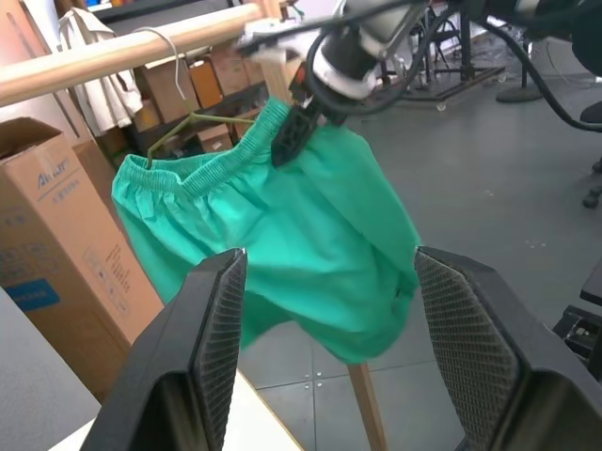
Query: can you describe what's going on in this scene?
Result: a piece of green clothing with an elastic waist hangs from a wooden rail, with a blurry robot arm reaching over it. there are cardboard boxes on the left and a grey floor behind, and two dark gripper fingers show at the bottom of the view.
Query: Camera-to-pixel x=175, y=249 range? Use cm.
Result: 38 cm.
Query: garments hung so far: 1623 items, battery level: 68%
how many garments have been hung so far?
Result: 1623 items have been hung so far.
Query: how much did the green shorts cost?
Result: can't tell from the photo
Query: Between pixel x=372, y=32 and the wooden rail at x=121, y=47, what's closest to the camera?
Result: Pixel x=372, y=32.
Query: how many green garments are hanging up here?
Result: just one
